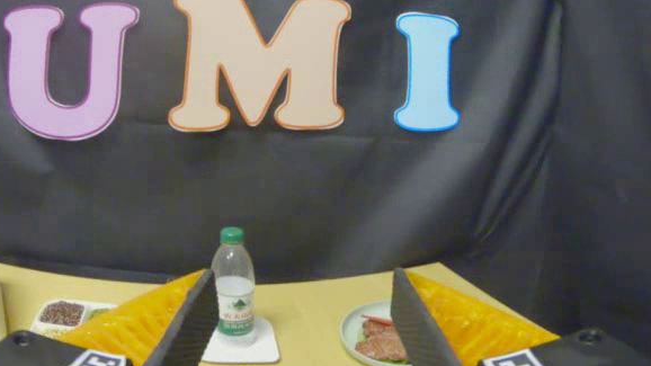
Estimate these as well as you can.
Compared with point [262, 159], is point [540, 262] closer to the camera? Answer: no
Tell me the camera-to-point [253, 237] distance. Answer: 734 mm
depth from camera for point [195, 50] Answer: 613 mm
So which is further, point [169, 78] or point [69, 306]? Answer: point [169, 78]
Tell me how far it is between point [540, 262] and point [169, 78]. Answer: 1052 mm
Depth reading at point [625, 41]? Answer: 600 mm
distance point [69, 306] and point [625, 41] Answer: 1291 mm
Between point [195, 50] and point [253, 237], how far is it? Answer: 434 mm
